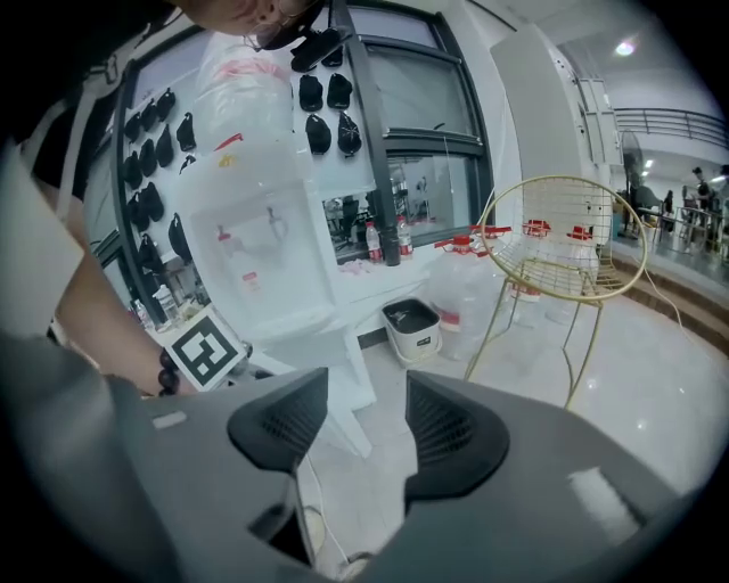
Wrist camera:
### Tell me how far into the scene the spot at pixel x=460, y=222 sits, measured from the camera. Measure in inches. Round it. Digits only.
54

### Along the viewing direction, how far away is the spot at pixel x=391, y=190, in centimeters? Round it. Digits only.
91

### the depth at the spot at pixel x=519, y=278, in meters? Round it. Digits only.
0.36

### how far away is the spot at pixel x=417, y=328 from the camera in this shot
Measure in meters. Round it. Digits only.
0.74

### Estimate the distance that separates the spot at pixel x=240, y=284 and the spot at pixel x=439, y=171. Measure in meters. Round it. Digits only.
1.45

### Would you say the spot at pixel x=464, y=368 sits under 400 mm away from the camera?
No

